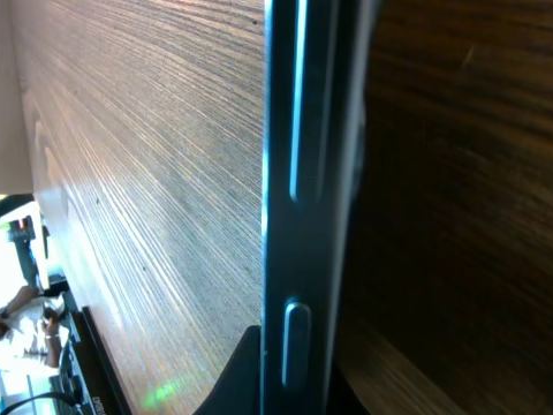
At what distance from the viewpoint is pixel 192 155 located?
0.537ft

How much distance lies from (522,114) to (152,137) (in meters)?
0.173

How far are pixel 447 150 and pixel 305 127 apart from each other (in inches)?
1.56

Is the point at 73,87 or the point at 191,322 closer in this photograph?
the point at 191,322

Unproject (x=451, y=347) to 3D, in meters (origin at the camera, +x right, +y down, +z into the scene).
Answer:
(0.038, 0.031, 0.080)

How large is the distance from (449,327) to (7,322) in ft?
9.342

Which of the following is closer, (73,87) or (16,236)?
(73,87)

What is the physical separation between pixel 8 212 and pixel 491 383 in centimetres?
127.5

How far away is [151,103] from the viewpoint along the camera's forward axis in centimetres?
19.1

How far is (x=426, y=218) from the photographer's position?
8.0cm

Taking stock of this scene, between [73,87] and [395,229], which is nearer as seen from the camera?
[395,229]

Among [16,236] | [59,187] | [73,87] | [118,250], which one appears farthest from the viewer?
[16,236]

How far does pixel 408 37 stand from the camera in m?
0.076

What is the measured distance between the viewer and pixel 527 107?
0.203 ft

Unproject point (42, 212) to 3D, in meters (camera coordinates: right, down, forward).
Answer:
(-0.420, 0.009, 0.675)

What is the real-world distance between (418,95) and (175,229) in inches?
5.74

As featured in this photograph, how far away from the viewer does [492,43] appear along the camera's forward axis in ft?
0.211

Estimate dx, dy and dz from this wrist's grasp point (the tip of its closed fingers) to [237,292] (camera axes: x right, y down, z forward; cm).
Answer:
(-1.8, -0.1, 5.6)

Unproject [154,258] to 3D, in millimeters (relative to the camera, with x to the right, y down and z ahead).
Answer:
(-72, 31, 225)

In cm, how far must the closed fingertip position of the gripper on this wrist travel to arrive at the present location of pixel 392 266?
3.3

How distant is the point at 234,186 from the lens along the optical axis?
0.141 meters

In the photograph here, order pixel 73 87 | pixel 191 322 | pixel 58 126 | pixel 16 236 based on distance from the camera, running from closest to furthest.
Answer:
pixel 191 322, pixel 73 87, pixel 58 126, pixel 16 236

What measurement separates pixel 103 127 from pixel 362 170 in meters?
0.235

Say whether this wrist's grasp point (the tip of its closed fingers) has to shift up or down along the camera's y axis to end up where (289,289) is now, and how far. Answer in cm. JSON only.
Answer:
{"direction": "up", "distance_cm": 2.2}

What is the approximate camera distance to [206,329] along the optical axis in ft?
0.594

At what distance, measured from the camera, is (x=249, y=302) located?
0.145 meters

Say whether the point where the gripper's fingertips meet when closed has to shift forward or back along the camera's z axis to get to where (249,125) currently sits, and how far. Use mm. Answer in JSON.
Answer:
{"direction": "forward", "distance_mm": 31}
